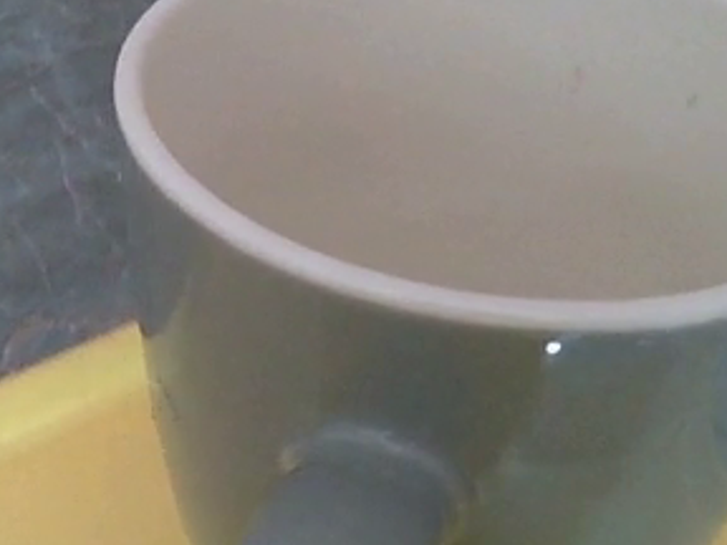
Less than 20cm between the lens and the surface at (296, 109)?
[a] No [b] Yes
[b]
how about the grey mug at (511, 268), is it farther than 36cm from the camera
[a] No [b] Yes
[a]
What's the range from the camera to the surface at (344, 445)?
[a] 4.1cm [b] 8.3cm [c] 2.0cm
[b]
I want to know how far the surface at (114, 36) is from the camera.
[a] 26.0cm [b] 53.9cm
[a]
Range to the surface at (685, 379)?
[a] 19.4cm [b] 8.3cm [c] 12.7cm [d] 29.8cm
[b]
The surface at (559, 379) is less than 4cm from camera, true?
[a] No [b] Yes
[a]
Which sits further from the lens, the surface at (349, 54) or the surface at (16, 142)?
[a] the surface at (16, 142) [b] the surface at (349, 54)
[a]
